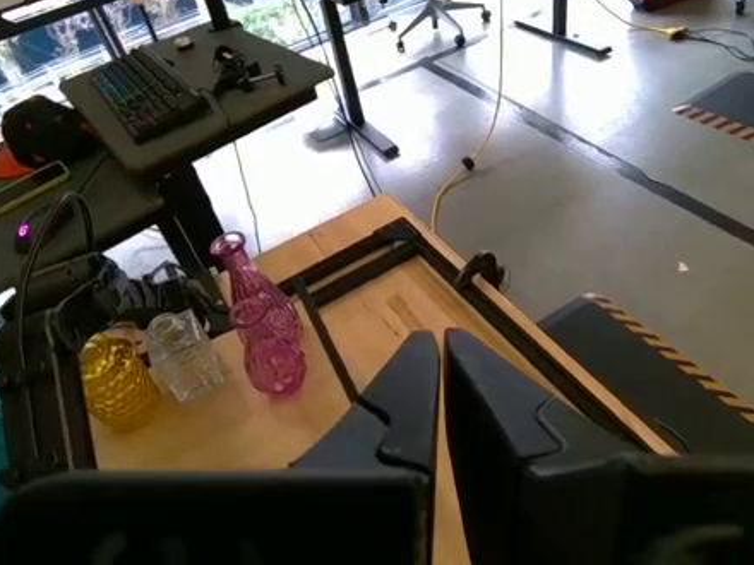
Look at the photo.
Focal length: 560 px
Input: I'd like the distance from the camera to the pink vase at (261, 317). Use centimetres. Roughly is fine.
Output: 50 cm or so.
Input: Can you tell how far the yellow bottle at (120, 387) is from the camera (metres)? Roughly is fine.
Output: The yellow bottle at (120, 387) sits about 0.54 m away.
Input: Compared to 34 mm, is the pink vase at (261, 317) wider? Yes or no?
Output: yes
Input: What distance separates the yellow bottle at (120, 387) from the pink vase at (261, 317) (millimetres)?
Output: Estimated: 168 mm.
